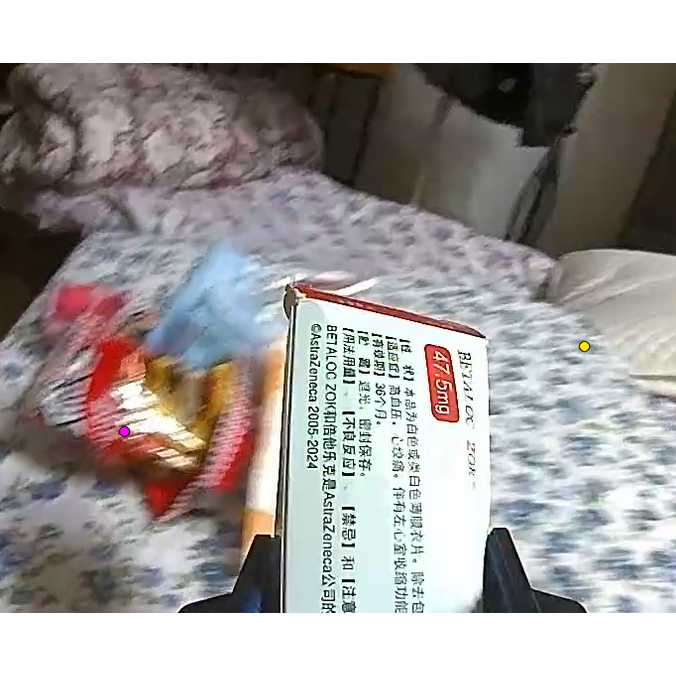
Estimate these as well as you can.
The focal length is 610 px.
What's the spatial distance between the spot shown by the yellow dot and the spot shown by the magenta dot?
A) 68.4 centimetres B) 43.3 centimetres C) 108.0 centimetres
B)

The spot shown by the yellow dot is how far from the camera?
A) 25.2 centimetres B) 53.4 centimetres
B)

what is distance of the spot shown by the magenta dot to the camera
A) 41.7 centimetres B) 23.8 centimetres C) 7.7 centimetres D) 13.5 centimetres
B)

